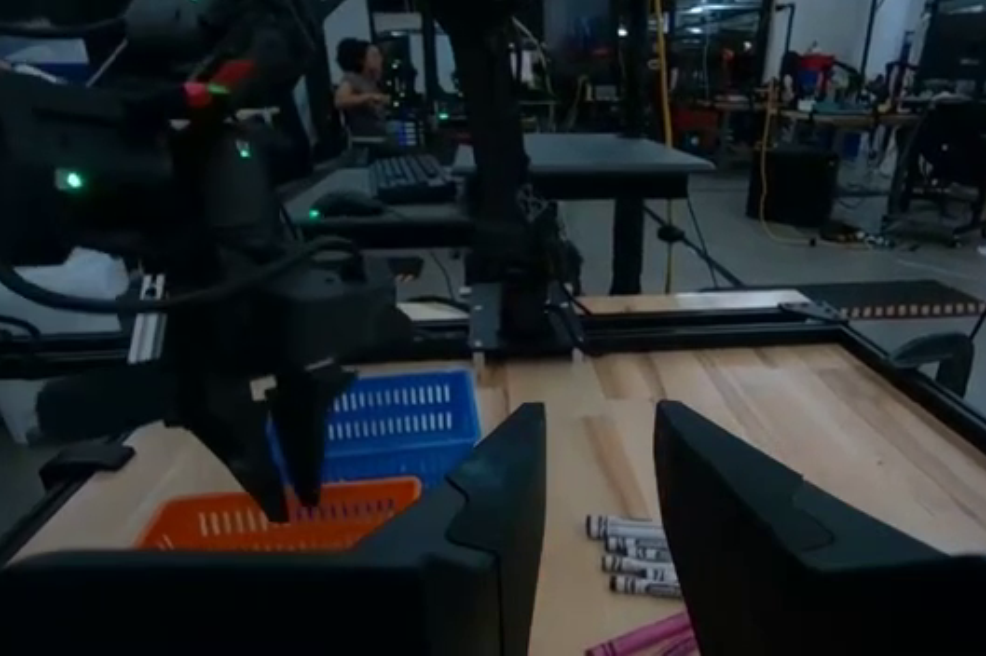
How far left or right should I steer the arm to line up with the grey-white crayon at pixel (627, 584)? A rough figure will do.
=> It comes to 42 millimetres to the right.
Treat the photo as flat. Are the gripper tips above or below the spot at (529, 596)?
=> In the photo, the gripper tips are above the spot at (529, 596).
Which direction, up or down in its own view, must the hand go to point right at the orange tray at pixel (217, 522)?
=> Move the hand down.
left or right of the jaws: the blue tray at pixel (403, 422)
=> Left for the blue tray at pixel (403, 422).
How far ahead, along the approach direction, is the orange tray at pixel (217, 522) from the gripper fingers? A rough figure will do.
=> Roughly 205 millimetres.
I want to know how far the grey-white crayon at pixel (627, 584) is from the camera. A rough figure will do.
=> Somewhere near 369 millimetres.
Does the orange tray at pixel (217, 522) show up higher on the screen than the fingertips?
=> No.
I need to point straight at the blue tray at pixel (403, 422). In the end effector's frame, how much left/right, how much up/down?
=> To line the gripper up with the blue tray at pixel (403, 422) in its own frame, it should move 127 millimetres to the left and 205 millimetres down.
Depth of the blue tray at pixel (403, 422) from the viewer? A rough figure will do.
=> 516 millimetres from the camera.
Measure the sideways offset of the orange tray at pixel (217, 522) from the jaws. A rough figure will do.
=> 208 millimetres to the left to line up with the orange tray at pixel (217, 522).
